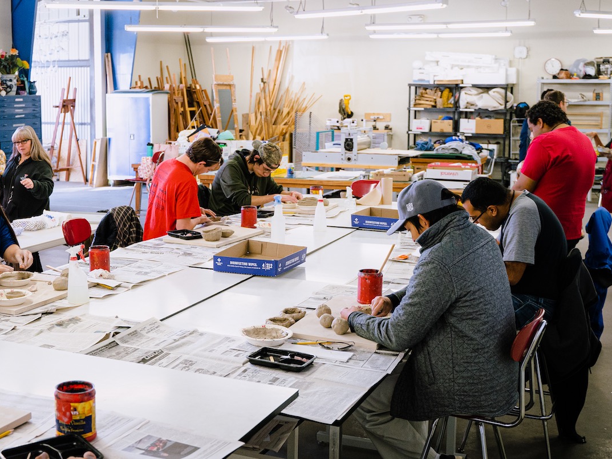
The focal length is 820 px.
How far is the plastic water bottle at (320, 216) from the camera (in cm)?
535.2
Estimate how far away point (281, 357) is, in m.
2.584
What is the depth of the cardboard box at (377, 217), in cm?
546.9
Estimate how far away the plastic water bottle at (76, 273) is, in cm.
329.9
